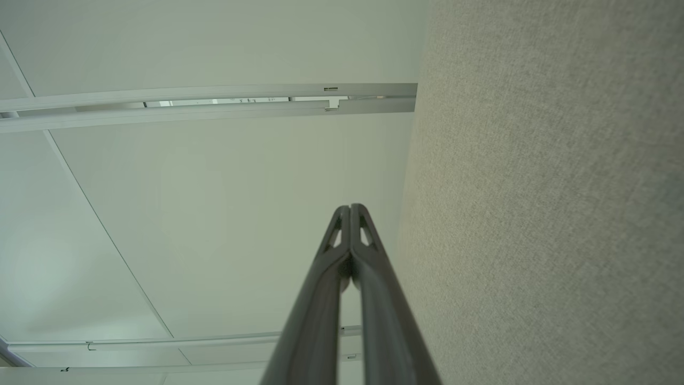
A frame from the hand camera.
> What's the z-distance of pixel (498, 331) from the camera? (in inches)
It's 8.0 inches away.
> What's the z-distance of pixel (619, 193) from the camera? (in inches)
It's 4.5 inches away.
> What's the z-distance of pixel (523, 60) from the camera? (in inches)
It's 6.5 inches away.
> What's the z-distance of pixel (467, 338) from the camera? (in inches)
It's 9.8 inches away.
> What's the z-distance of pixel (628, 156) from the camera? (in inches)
It's 4.3 inches away.
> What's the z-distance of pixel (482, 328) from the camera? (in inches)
It's 8.8 inches away.
